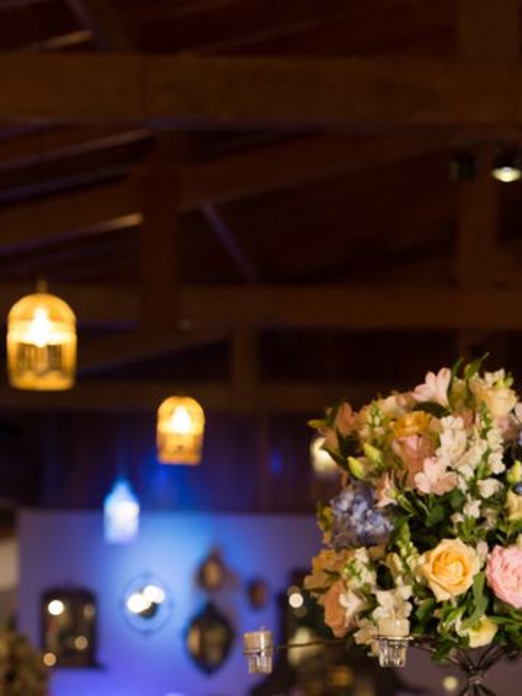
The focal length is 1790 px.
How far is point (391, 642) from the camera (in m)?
2.664
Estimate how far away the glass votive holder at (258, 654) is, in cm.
295.9
